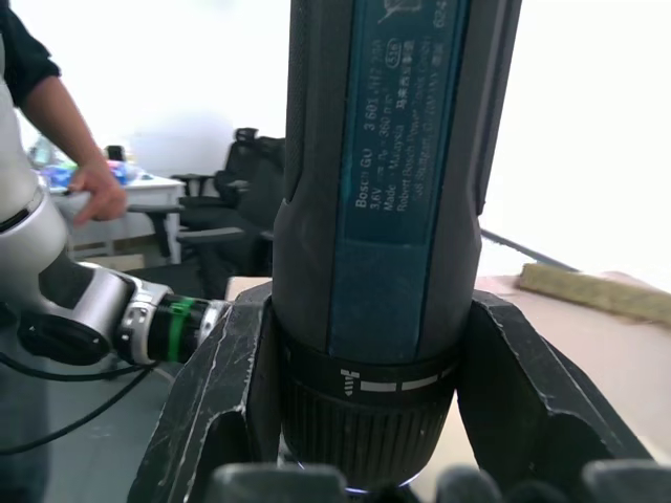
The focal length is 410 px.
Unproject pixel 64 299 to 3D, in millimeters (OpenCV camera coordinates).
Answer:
(-206, 38, 302)

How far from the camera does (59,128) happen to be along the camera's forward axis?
0.734 meters

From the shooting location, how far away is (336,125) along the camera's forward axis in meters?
0.060

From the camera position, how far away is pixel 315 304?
0.223 feet

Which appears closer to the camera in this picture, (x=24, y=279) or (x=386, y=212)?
(x=386, y=212)

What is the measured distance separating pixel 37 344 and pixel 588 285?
2.376 ft

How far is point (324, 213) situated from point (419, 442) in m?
0.050

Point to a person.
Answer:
(43, 95)

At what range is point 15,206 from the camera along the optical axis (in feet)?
0.849

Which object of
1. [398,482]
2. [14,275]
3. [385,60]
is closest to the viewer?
[385,60]

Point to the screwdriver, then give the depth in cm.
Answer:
[388, 188], 6.1 cm

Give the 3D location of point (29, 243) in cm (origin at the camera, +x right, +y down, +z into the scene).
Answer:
(-20.8, -0.3, 27.1)

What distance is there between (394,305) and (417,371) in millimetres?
14

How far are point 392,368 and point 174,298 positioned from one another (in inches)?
12.31

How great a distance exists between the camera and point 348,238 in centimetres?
6.3

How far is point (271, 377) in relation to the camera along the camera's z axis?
7.3 centimetres

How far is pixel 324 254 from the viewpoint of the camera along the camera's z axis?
0.065 meters

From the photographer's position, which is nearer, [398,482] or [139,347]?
[398,482]

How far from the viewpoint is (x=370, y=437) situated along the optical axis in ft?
0.250
